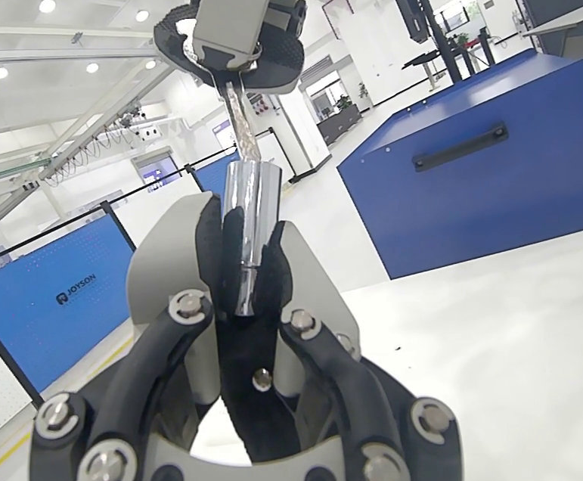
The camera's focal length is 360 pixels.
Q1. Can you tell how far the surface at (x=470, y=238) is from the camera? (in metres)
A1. 0.657

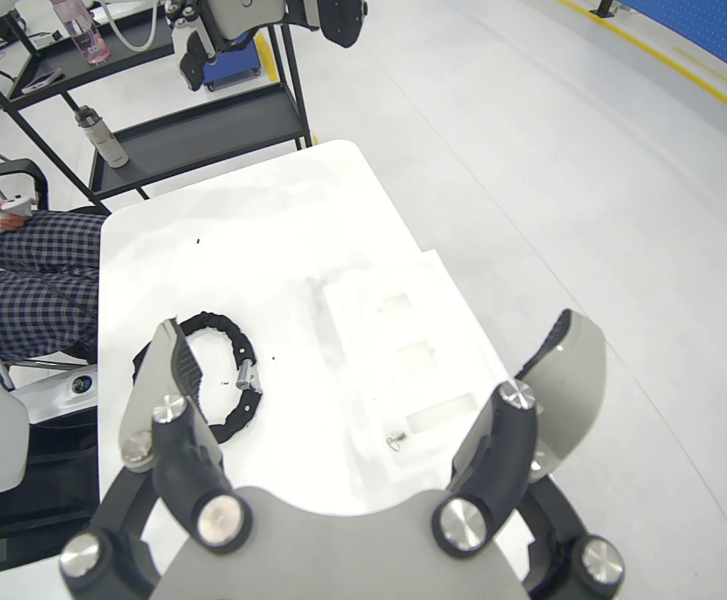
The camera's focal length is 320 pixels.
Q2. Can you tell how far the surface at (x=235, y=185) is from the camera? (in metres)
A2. 0.704

